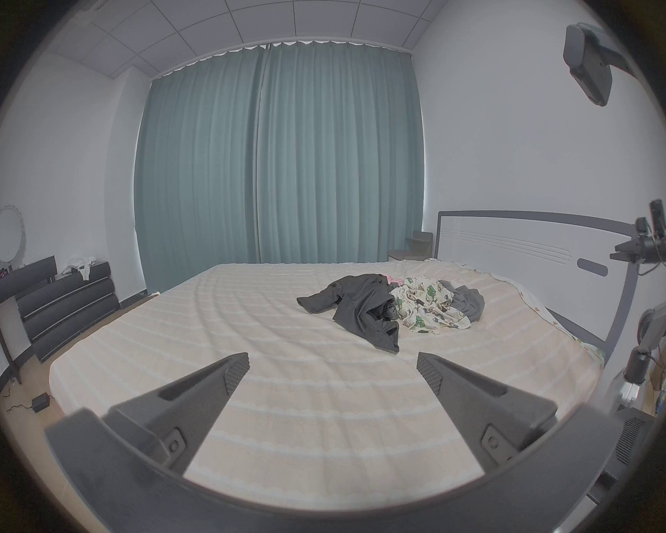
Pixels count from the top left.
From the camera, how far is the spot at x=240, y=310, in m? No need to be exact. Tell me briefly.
Measured from the camera, the spot at x=240, y=310 is 0.68 m away.
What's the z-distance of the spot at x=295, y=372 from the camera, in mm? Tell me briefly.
The camera is separated from the spot at x=295, y=372 by 386 mm.
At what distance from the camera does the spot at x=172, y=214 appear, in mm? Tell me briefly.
The camera is separated from the spot at x=172, y=214 by 1514 mm.
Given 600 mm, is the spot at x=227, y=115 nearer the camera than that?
No.
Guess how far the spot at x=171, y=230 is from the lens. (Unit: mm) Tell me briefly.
Looking through the camera, the spot at x=171, y=230 is about 1556 mm away.
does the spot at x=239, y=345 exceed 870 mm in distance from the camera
No.
